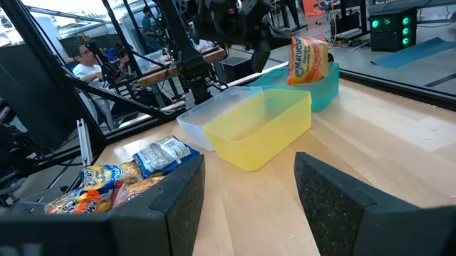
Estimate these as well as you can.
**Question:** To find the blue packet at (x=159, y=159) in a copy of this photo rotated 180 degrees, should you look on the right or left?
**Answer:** Right

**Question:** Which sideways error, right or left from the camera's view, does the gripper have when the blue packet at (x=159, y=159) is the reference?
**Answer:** Right

